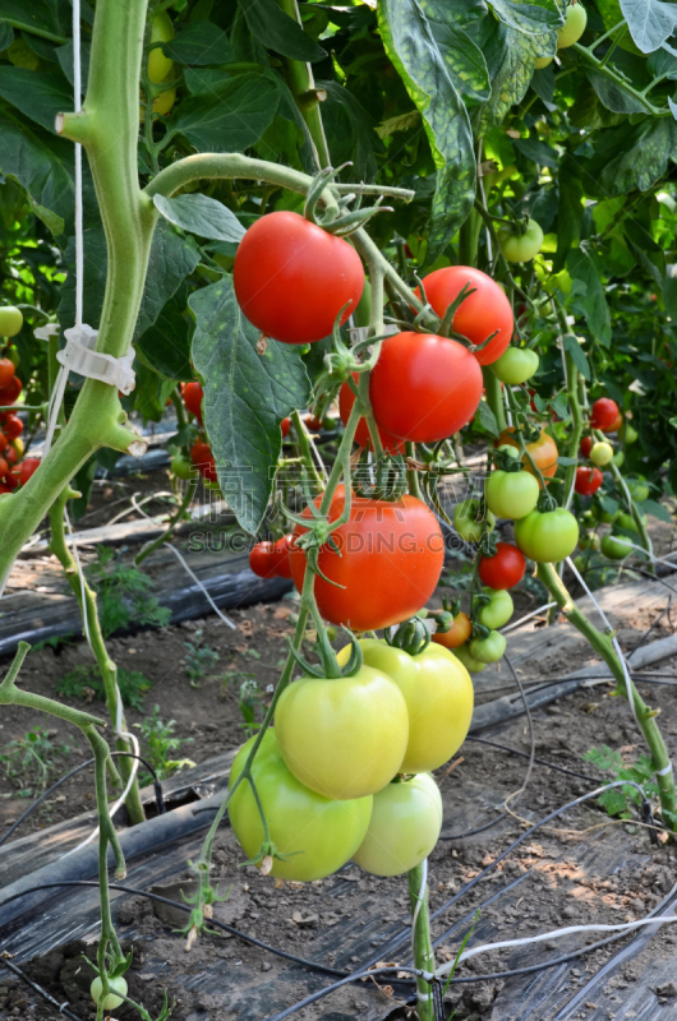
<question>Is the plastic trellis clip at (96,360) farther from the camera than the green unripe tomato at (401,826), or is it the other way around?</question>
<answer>the green unripe tomato</answer>
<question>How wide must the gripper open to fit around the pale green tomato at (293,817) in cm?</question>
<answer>7.5 cm</answer>
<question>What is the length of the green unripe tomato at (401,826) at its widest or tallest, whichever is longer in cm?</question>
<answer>6.2 cm</answer>
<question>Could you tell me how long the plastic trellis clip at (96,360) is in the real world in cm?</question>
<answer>3.8 cm</answer>
